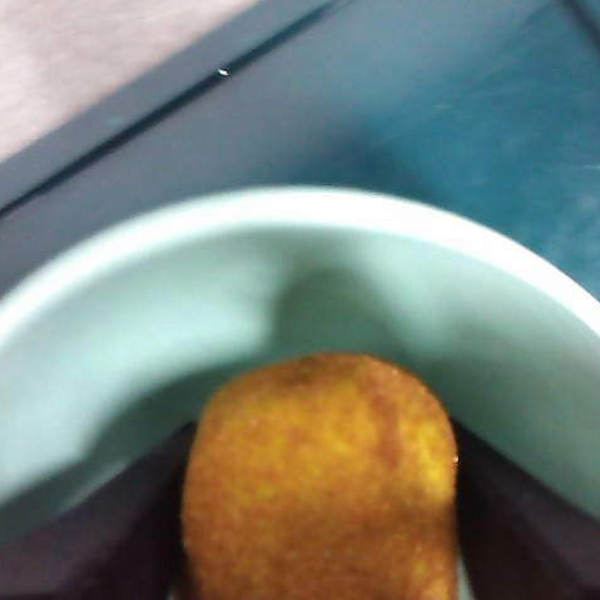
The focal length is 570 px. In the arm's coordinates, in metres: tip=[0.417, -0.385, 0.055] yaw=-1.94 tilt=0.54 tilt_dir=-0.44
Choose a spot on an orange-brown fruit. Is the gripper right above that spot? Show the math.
Orange-brown fruit: at (318, 461)
Spot straight below the gripper: (325, 436)
Gap right in the image ≈ -0.003 m
Gap up in the image ≈ -0.001 m
Image right, in the arm's axes = (cos(yaw), sin(yaw)) = (cos(-1.94), sin(-1.94)) = (-0.361, -0.933)
Image up, in the arm's axes = (-sin(yaw), cos(yaw)) = (0.933, -0.361)
Move = gap right × image right + gap up × image up = -0.003 × (-0.361, -0.933) + (-0.001) × (0.933, -0.361) = (0.000, 0.003) m
Goal = tip + move = (0.417, -0.385) + (0.000, 0.003) = (0.417, -0.382) m
Distance to move = √(0.000² + 0.003²) = 0.003 m
Lined up (within 0.02 m)? 0.003 < 0.02, so yes
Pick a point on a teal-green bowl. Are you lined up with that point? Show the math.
Teal-green bowl: at (62, 312)
Spot straight below the gripper: (325, 436)
Gap right in the image ≈ -0.048 m
Gap up in the image ≈ 0.023 m
Image right, in the arm's axes = (cos(yaw), sin(yaw)) = (cos(-1.94), sin(-1.94)) = (-0.361, -0.933)
Image up, in the arm's axes = (-sin(yaw), cos(yaw)) = (0.933, -0.361)
Move = gap right × image right + gap up × image up = -0.048 × (-0.361, -0.933) + 0.023 × (0.933, -0.361) = (0.039, 0.036) m
Goal = tip + move = (0.417, -0.385) + (0.039, 0.036) = (0.456, -0.349) m
Distance to move = √(0.039² + 0.036²) = 0.053 m
Lined up (within 0.02 m)? 0.053 ≥ 0.02, so no
